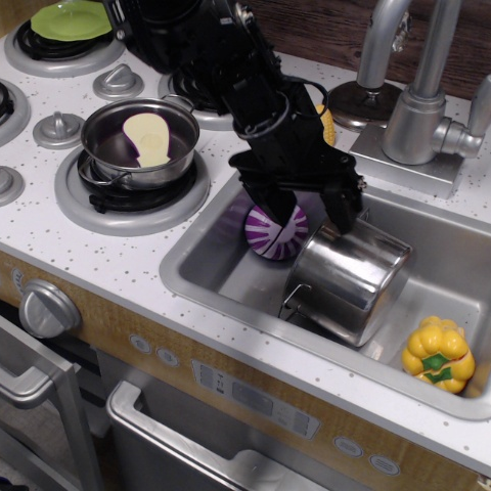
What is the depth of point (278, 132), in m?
0.40
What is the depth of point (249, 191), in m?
0.46
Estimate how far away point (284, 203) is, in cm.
48.4
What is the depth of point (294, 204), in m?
0.49
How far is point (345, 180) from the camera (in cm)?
41.7
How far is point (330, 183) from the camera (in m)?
0.42
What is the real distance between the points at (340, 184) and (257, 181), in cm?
6.9
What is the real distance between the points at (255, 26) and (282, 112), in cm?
6.3
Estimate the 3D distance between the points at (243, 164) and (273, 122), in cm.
6.6
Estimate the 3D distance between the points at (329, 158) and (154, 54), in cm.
15.2
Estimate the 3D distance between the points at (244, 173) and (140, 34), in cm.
18.8
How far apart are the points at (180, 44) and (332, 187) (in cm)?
15.5
